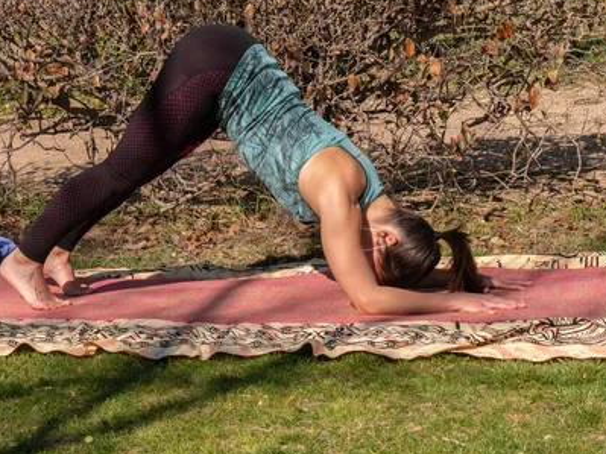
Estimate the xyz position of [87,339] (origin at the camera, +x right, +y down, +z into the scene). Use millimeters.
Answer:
(-838, 437, 9814)

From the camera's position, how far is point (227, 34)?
1027cm

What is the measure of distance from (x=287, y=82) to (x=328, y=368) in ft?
5.08

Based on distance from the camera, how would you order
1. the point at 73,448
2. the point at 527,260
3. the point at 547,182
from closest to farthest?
the point at 73,448 → the point at 527,260 → the point at 547,182

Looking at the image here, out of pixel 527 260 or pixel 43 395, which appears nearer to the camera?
pixel 43 395

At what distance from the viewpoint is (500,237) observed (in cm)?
1350

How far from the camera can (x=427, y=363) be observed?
9268 mm

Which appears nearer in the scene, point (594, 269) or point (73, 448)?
point (73, 448)

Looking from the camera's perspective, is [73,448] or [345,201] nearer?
[73,448]

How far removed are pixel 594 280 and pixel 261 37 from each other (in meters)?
3.69

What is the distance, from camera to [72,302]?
11011 millimetres

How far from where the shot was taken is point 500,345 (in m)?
9.30

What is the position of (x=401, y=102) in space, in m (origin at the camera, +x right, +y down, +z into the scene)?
(0.55, -0.69, 14.04)

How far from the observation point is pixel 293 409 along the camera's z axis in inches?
338

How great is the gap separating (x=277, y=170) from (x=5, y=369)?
1.38 metres

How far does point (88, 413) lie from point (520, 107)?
5.34m

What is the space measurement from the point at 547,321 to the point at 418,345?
56cm

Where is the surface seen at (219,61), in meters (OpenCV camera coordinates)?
(-0.33, -0.66, 10.04)

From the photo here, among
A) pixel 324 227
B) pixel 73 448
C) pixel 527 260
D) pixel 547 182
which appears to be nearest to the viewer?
pixel 73 448

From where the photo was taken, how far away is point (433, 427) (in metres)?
8.19

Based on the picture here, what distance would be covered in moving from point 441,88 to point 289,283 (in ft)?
9.30

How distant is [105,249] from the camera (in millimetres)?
13889

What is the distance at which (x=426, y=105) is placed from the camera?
13.9m
